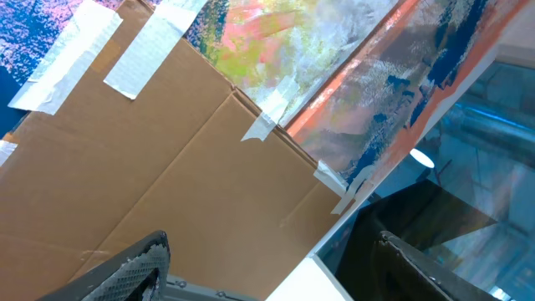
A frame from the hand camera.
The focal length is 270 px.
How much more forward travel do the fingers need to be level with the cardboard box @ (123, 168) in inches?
Around 12.9 in.
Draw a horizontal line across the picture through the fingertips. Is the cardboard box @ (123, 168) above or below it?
Above.
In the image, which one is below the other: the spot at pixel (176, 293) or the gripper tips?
The spot at pixel (176, 293).
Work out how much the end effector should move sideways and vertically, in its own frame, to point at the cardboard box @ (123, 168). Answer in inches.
9.8 in left, then 6.2 in down.
